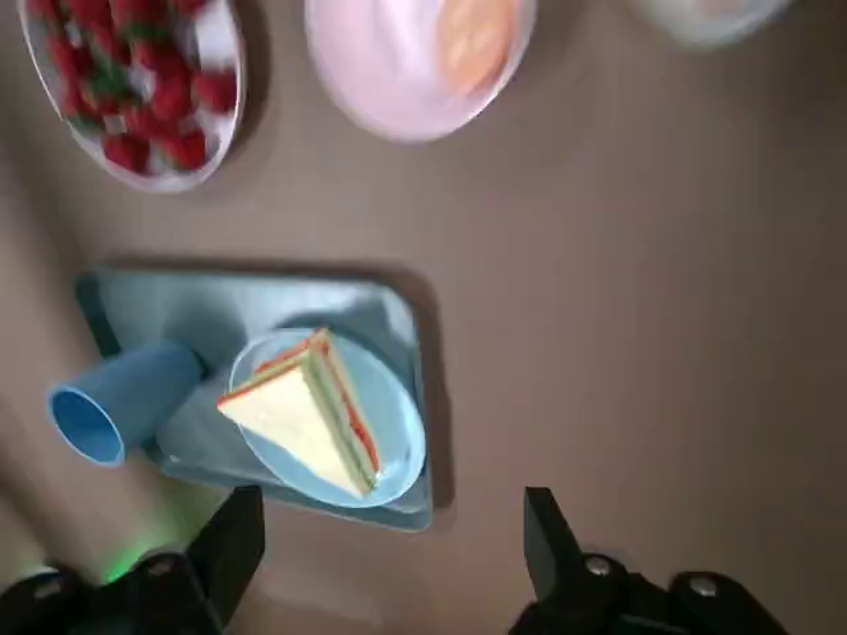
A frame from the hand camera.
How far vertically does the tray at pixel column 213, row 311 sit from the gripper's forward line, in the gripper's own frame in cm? 2.7 cm up
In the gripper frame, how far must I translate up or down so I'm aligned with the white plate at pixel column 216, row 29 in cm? 22.4 cm up
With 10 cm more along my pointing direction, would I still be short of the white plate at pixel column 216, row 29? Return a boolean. True
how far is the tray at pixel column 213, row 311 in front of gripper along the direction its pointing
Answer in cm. About 30.1 cm
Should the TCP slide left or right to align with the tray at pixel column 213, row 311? Left
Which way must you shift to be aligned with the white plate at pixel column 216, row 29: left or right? Left
